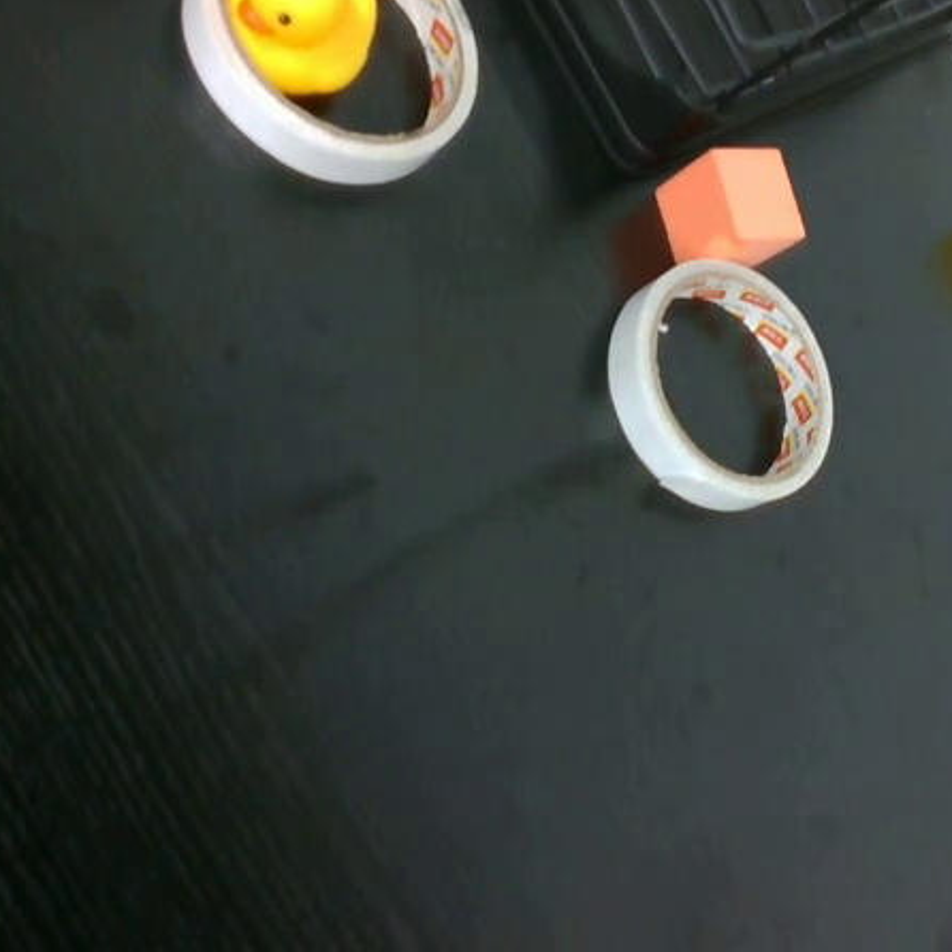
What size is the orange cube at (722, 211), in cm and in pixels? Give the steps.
True size ≈ 5.0 cm
Edge pixels: (667, 228), (792, 190)
Size in the image = √((792 − 667)² + (228 − 190)²) = 131 px
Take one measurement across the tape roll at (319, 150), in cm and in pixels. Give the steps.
True size ≈ 9.4 cm
Edge pixels: (191, 56), (477, 56)
Size in the image = 477 − 191 = 286 px
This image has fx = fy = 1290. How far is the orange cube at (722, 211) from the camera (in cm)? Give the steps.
Distance = focal length × true size ÷ size in the image = 1290 × 5.0 ÷ 131 = 49.2 cm
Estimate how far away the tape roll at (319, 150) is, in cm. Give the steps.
Distance = focal length × true size ÷ size in the image = 1290 × 9.4 ÷ 286 = 42.4 cm
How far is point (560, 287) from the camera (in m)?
0.46
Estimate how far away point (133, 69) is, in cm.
38.5
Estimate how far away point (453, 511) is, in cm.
41.0
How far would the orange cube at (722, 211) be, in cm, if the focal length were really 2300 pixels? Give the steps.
Distance = focal length × true size ÷ size in the image = 2300 × 5.0 ÷ 131 = 87.8 cm
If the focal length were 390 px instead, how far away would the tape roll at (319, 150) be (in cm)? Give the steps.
Distance = focal length × true size ÷ size in the image = 390 × 9.4 ÷ 286 = 12.8 cm
